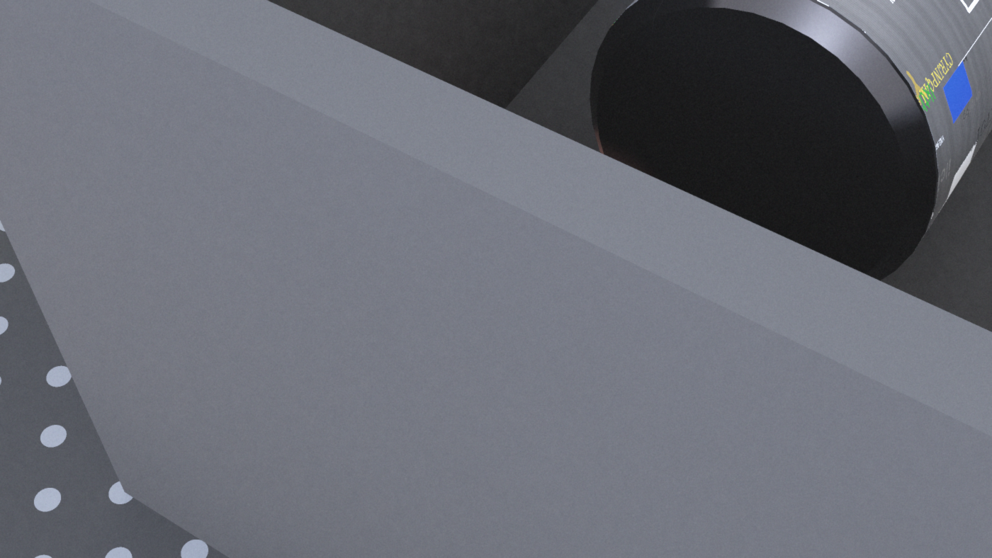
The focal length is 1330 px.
Operator: i need the depth for the spot at pixel [264, 332]
[centimetres] Number only.
Robot: 20.2
Operator: Could you tell me how far apart the spot at pixel [748, 82] and the spot at pixel [807, 134] really are in centimetres? Number only.
Robot: 1.5
Operator: Depth-wise, which is further back, the spot at pixel [77, 400] or the spot at pixel [886, 406]?
Robot: spot at pixel [77, 400]
Operator: Camera-to-spot at pixel [120, 512] range in centimetres? Number only.
Robot: 30.7
